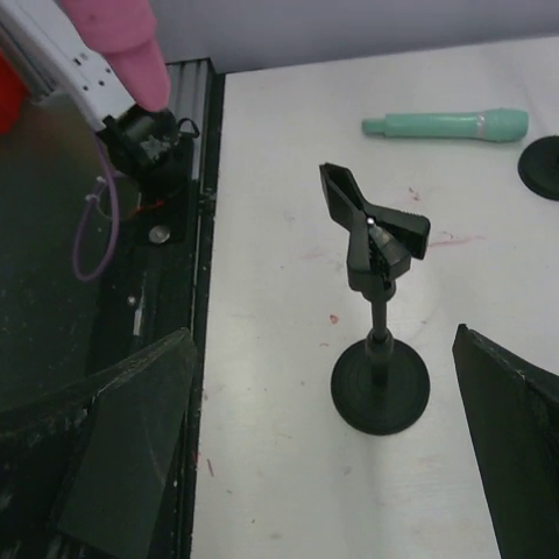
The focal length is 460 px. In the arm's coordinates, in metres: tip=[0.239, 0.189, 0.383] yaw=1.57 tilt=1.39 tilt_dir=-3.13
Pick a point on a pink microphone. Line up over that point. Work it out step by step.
Pink microphone: pixel (118, 28)
Going straight down, the gripper lands at: (360, 476)
Gap right in the image ~ -0.080 m
Gap up in the image ~ 0.122 m
Image right, in the arm's axes = (cos(yaw), sin(yaw)) = (cos(1.57), sin(1.57)) = (0.001, 1.000)
Image up, in the arm's axes = (-sin(yaw), cos(yaw)) = (-1.000, 0.001)
Move = gap right * image right + gap up * image up = -0.080 * (0.001, 1.000) + 0.122 * (-1.000, 0.001) = (-0.122, -0.080) m
Goal = tip + move = (0.239, 0.189) + (-0.122, -0.080) = (0.117, 0.109) m
Distance to move = sqrt((-0.122)**2 + (-0.080)**2) = 0.146 m
Lined up already (within 0.02 m)? 0.146 >= 0.02, so no
